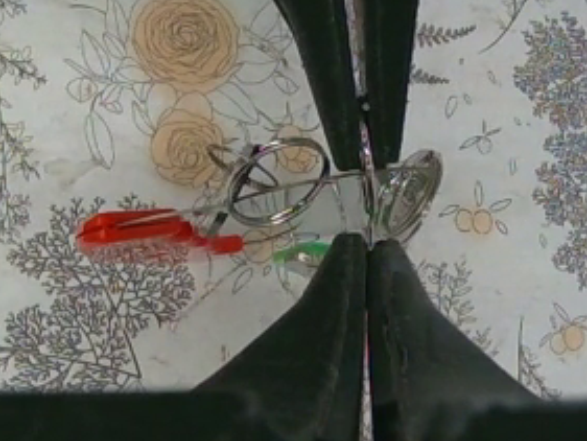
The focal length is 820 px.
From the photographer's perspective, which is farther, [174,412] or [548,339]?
[548,339]

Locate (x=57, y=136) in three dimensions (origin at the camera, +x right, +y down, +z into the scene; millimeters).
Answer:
(-79, -29, 284)

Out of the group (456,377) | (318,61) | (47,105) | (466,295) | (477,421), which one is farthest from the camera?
(466,295)

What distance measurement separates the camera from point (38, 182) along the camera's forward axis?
11.06 inches

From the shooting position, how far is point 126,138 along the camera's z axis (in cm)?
29.0

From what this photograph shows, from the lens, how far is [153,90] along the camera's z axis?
0.29 metres

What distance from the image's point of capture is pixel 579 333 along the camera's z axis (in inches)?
12.88

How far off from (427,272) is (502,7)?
4.66 inches

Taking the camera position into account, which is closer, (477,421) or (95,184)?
(477,421)

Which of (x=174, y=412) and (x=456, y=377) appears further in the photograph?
(x=456, y=377)

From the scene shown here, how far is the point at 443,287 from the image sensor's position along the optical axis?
31.4 centimetres

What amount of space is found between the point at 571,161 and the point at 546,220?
29 millimetres

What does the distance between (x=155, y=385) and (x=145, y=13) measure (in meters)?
0.13

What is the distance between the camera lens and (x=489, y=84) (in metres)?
0.33

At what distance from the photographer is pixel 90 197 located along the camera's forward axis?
0.934 feet

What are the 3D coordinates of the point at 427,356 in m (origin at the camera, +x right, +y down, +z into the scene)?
(0.015, 0.015, 0.091)

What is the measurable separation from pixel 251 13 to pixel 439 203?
103mm

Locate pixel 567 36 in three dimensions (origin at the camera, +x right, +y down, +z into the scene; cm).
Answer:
(11.9, -8.0, 34.2)

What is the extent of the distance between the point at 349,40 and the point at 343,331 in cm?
5.7

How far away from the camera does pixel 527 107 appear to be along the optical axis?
0.33 m

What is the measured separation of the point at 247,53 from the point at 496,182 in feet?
0.37

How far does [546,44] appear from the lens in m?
0.34

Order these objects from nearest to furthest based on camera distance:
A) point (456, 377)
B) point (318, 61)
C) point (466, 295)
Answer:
point (456, 377)
point (318, 61)
point (466, 295)
